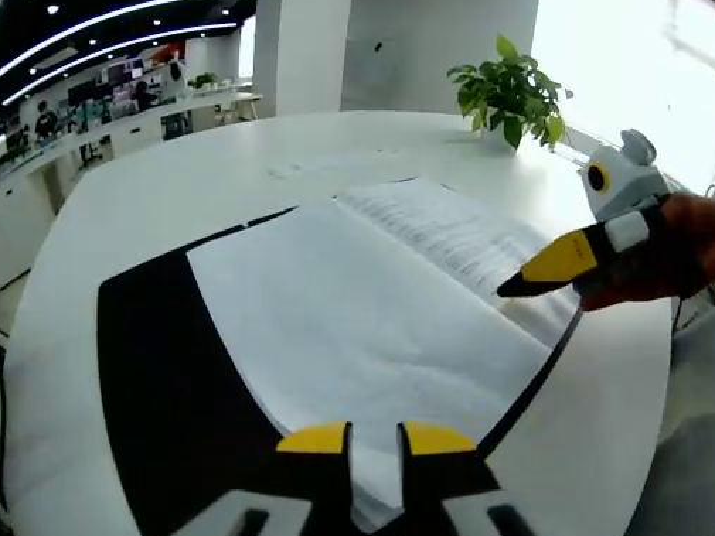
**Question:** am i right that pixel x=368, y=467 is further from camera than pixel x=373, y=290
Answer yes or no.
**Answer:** No.

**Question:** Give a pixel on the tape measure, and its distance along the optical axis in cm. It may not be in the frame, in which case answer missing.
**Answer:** missing

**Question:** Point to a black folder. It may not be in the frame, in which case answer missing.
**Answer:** x=153, y=413

